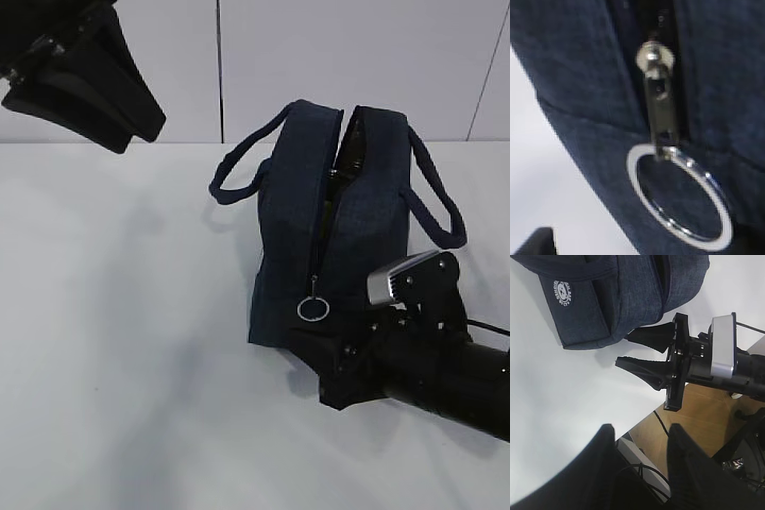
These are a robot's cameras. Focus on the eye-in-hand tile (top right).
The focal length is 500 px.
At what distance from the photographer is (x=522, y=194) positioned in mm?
252

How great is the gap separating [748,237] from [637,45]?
0.154ft

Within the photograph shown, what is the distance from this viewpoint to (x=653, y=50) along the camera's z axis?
0.091 m

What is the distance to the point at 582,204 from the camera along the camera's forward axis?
23.7cm

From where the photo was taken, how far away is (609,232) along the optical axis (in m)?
0.220

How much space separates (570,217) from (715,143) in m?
0.148

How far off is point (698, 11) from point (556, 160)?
19.3 centimetres

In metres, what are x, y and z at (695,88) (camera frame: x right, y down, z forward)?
(0.011, -0.007, 0.093)

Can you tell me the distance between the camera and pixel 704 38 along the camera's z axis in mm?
84

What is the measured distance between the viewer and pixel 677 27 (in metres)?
0.087

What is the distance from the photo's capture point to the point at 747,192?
0.100 metres

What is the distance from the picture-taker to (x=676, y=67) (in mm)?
93

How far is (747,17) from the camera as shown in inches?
3.00

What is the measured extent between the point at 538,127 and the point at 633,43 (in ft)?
0.660

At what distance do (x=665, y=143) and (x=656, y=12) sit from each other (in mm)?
28

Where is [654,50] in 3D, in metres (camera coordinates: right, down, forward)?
(0.003, -0.014, 0.091)

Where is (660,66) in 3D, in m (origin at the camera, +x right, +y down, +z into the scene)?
(0.004, -0.011, 0.092)
